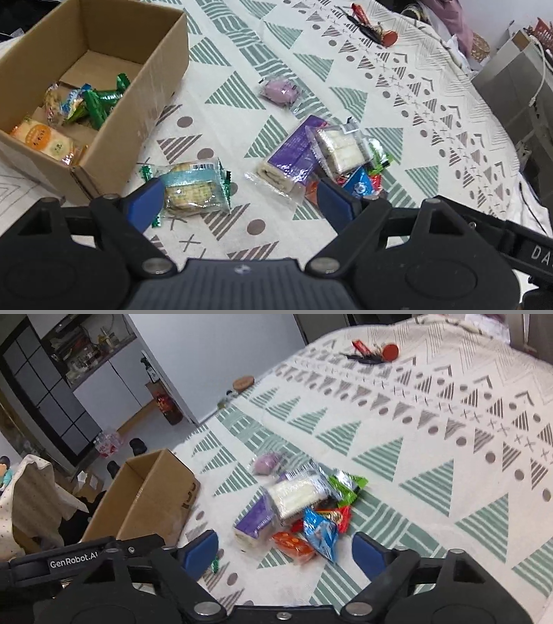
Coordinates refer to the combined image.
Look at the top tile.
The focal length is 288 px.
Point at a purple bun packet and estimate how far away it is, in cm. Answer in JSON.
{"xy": [281, 92], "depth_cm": 37.0}
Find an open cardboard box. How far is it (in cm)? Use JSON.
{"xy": [153, 73], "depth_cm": 24.7}
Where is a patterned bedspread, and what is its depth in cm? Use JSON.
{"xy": [418, 89], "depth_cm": 49.4}
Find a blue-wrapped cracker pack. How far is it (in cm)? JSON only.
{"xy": [194, 186], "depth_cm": 25.8}
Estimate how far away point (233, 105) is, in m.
0.359
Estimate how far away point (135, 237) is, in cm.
7.1
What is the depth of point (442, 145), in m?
0.400
